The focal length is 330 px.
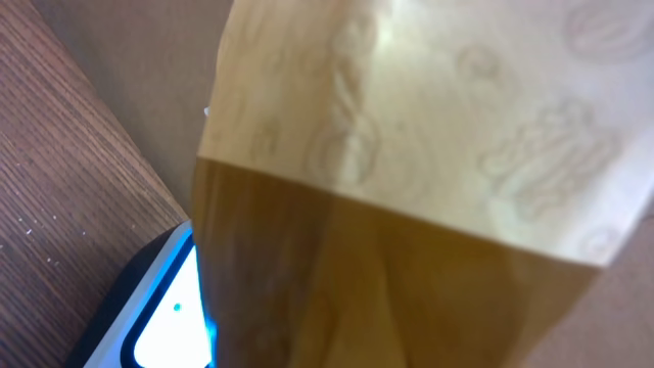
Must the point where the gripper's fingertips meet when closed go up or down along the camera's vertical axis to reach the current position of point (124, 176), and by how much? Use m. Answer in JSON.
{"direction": "up", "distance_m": 0.040}

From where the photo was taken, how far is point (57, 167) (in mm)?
230

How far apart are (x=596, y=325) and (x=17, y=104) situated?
43.2 centimetres

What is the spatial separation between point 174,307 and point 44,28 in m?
0.26

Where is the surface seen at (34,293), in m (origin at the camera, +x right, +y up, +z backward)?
(-0.168, -0.065, -0.190)

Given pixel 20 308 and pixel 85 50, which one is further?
pixel 85 50

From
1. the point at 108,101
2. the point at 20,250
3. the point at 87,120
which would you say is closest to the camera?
the point at 20,250

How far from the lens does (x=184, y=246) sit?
0.618 feet

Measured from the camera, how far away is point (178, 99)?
11.07 inches

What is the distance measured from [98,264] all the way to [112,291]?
3.7 cm

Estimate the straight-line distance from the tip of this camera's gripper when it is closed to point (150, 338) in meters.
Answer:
0.12

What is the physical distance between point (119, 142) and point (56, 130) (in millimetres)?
43

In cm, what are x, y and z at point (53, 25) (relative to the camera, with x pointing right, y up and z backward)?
(-22.8, 13.3, -27.7)

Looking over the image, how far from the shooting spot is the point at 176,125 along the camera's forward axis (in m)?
0.29

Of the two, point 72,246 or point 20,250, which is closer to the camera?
point 20,250

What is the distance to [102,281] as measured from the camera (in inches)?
8.69

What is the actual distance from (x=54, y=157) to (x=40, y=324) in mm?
112

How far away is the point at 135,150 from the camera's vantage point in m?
0.28

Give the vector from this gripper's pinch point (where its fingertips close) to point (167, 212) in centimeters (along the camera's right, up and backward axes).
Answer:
(-13.5, 1.0, -18.9)

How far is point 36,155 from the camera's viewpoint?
0.730 feet

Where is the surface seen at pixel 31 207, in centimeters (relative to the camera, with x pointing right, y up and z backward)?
(-18.6, -1.5, -20.8)

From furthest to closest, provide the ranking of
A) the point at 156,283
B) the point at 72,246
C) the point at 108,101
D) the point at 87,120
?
the point at 108,101 → the point at 87,120 → the point at 72,246 → the point at 156,283

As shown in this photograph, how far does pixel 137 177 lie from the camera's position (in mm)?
276

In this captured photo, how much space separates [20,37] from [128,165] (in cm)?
12.0

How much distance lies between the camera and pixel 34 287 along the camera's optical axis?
19.2 centimetres

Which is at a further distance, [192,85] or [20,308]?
[192,85]
